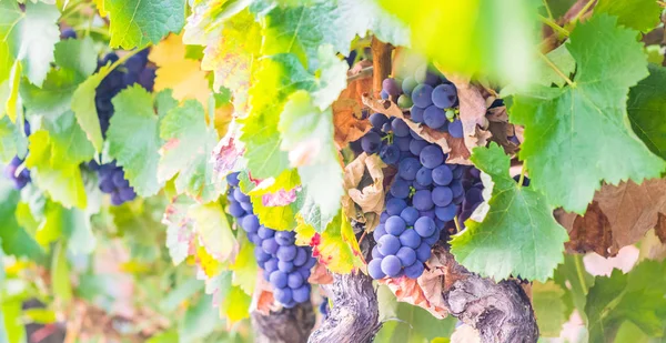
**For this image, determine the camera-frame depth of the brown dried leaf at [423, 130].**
Its depth is about 70.6 cm.

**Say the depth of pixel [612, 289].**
Depth: 87.8 cm.

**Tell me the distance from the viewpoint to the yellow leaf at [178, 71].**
90.9 cm or so.

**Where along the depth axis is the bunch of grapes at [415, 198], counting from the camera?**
Approximately 71.3 cm.

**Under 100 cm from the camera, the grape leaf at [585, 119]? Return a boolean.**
True

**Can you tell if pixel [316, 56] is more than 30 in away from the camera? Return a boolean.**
False

